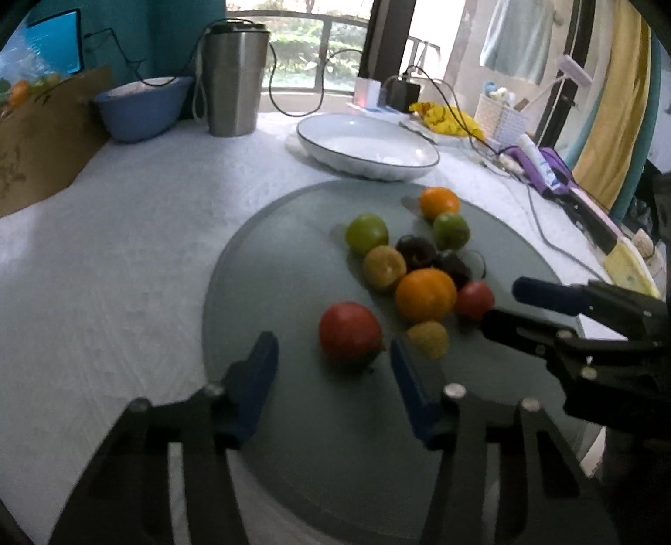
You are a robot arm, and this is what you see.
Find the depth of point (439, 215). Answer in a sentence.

It's 19.7 centimeters away.

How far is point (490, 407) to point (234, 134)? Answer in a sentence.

I get 37.9 centimeters.

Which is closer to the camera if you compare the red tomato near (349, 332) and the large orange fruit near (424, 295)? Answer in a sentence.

Pretty sure it's the red tomato.

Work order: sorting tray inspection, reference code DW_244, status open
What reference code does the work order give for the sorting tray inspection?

DW_244

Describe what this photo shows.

Small round items that look like fruit, in several colours, sit on a grey round surface on a table with a white covering. Black gripper fingers reach in from the bottom and the right. Dishes, cables and other household things are in the background near a window.

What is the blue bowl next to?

The blue bowl is next to the silver metal tumbler.

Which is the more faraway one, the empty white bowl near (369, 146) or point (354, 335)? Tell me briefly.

The empty white bowl near (369, 146), I'd say.

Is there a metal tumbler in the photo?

Yes, a silver metal tumbler stands at the back of the table.

